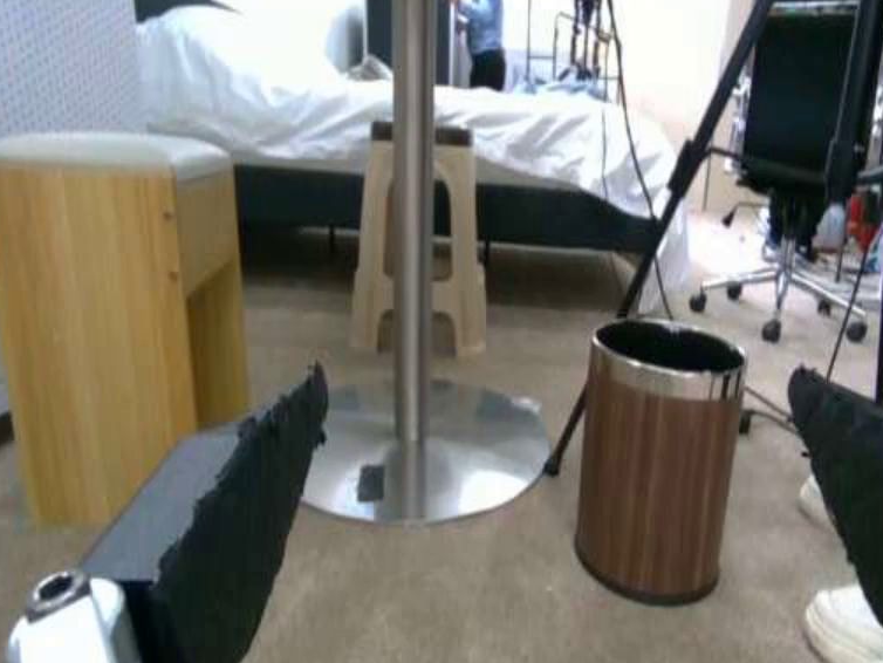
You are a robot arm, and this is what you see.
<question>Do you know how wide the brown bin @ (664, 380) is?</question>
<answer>0.194 metres, roughly.</answer>
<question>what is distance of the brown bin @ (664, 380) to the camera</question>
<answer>Close to 0.696 metres.</answer>
